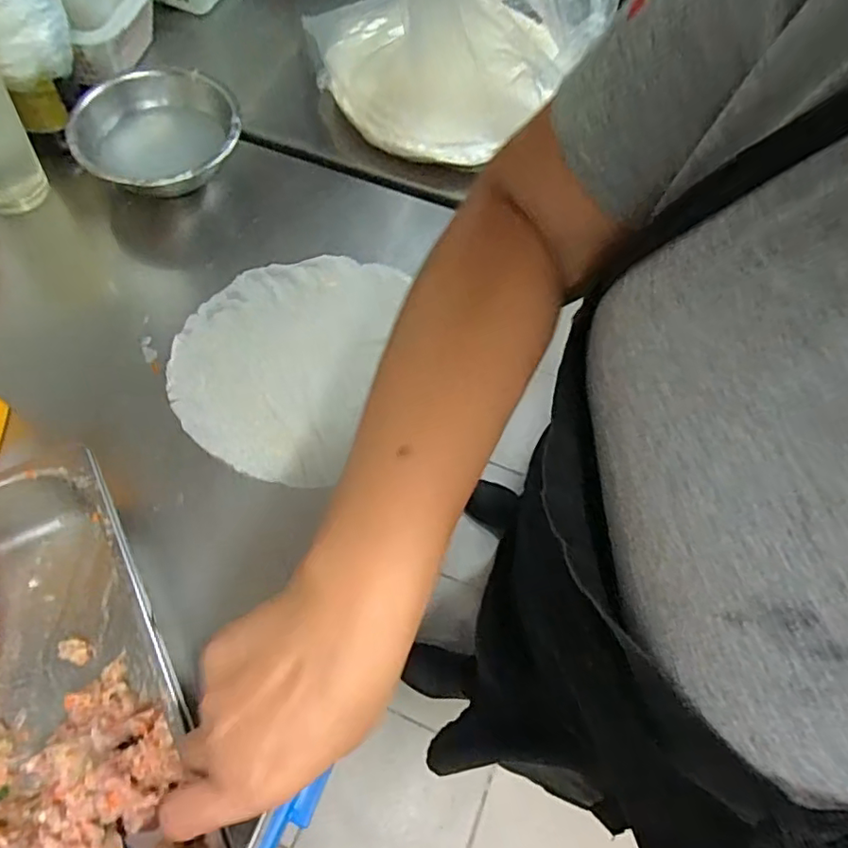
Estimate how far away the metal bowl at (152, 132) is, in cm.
54.3
